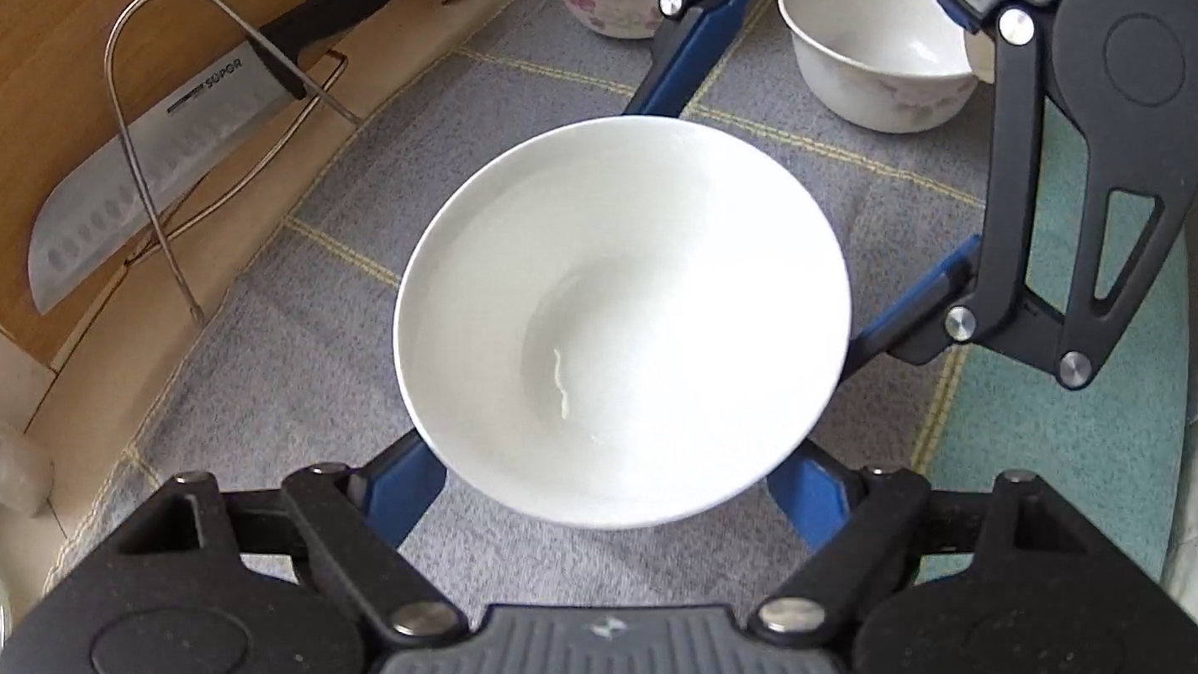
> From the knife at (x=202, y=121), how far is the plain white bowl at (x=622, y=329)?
236 millimeters
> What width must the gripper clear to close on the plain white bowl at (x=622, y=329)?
104 millimeters
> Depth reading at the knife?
253 millimeters
